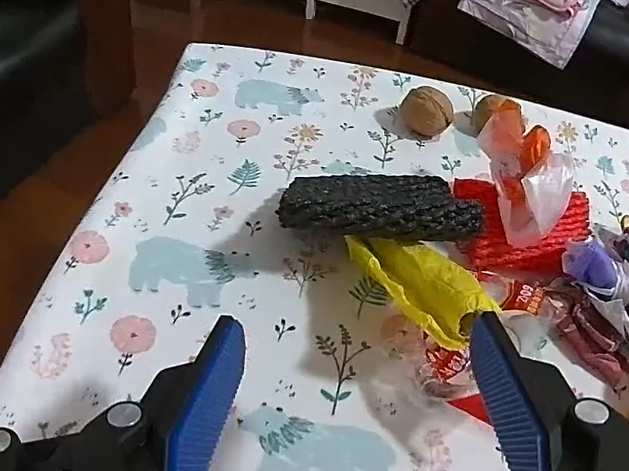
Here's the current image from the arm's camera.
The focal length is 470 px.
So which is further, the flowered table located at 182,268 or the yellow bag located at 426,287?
Checking the flowered table located at 182,268 against the yellow bag located at 426,287, the farther from the camera turns out to be the flowered table.
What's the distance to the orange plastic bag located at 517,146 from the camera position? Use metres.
Measured from the camera, the orange plastic bag located at 517,146 is 0.25 m away.
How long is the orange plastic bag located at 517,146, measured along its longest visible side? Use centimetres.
Physically, the orange plastic bag located at 517,146 is about 7 cm in length.
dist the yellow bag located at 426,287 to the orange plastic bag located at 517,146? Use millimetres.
The vector from the yellow bag located at 426,287 to the orange plastic bag located at 517,146 has a length of 107 mm.
